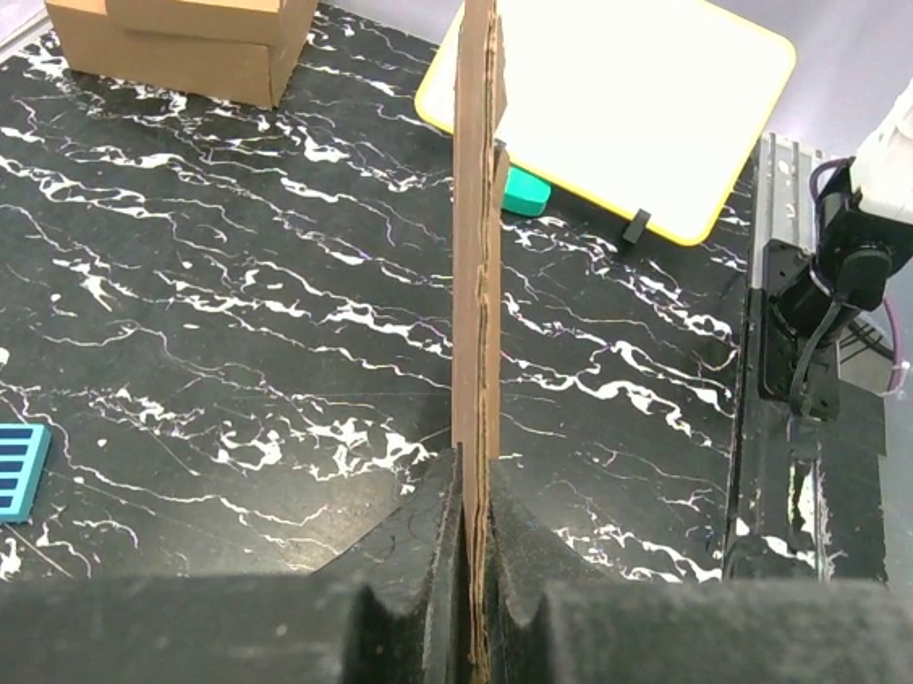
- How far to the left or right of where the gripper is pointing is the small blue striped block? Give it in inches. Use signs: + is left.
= 10.7
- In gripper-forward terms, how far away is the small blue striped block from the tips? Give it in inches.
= 4.7
